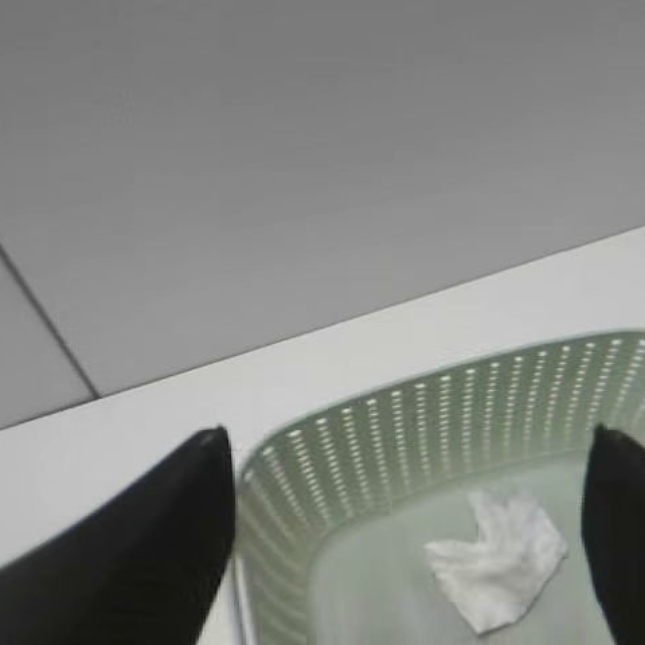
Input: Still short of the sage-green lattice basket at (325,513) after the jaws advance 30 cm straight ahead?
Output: no
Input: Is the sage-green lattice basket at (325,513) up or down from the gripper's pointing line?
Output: down
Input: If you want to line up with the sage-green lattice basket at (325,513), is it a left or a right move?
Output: left
